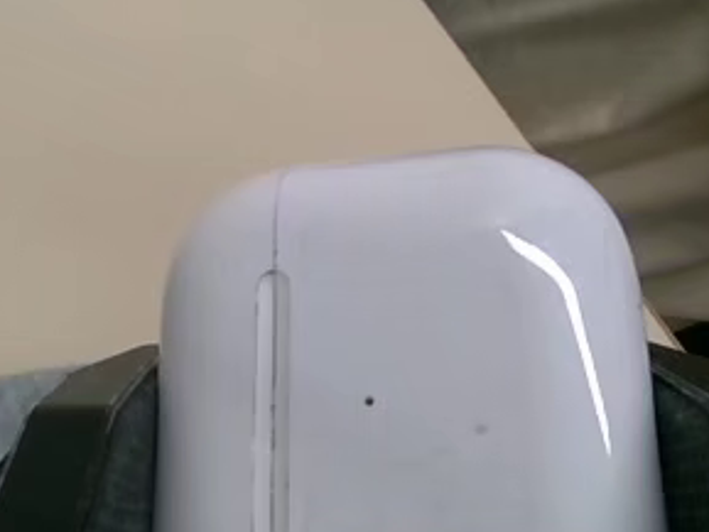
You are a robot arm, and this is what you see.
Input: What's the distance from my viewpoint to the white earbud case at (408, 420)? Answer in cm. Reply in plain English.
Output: About 7.9 centimetres.
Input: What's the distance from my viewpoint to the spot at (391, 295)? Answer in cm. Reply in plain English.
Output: About 8.4 centimetres.
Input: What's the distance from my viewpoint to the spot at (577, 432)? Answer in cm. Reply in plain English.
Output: About 7.8 centimetres.
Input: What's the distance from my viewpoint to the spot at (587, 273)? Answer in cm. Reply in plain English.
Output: About 8.6 centimetres.
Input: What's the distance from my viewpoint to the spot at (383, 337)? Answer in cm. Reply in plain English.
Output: About 8.3 centimetres.
